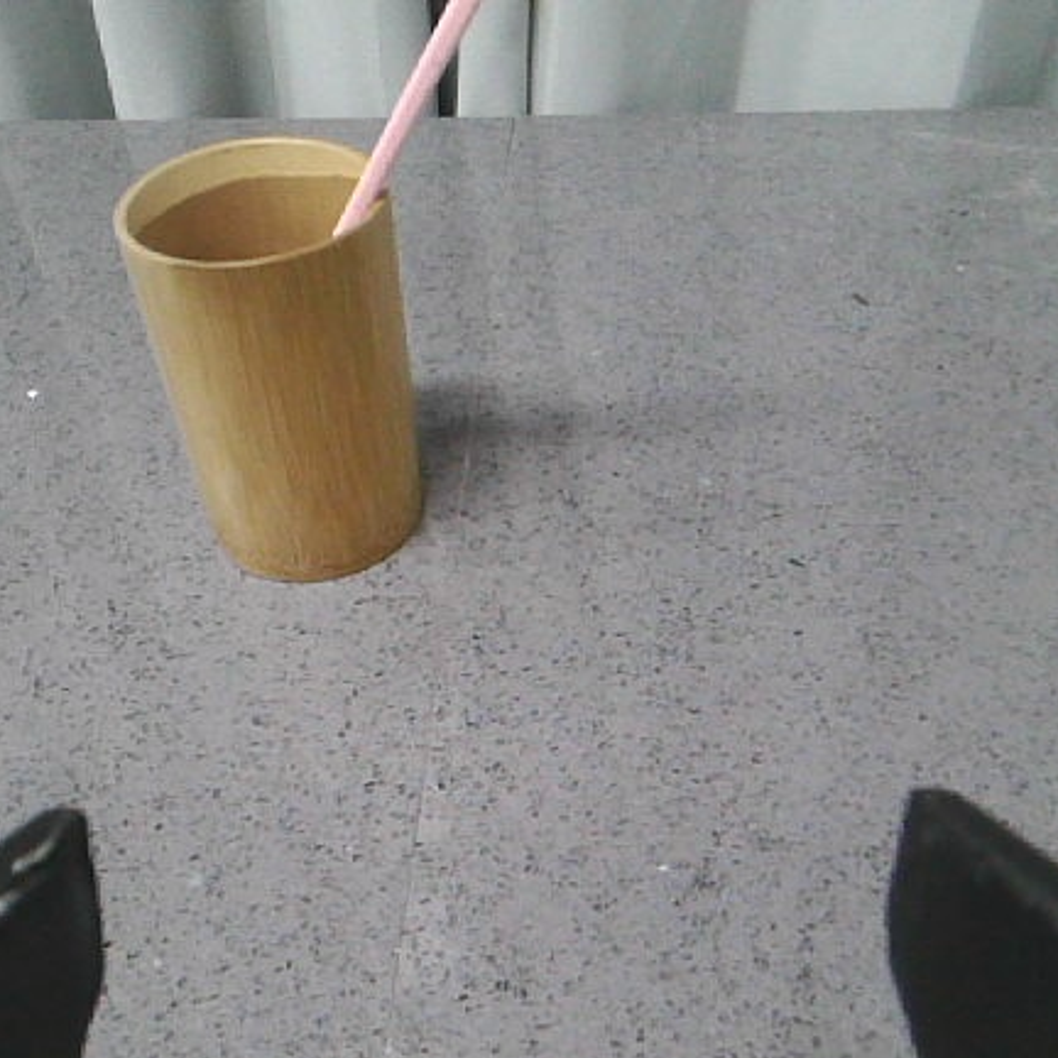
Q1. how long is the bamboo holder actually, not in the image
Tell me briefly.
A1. The maximum extent of the bamboo holder is roughly 146 millimetres.

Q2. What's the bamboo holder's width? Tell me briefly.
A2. Width-wise, the bamboo holder comes in at 77 millimetres.

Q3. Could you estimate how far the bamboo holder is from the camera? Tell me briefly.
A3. Seen from the camera, the bamboo holder lies at a depth of 349 millimetres.

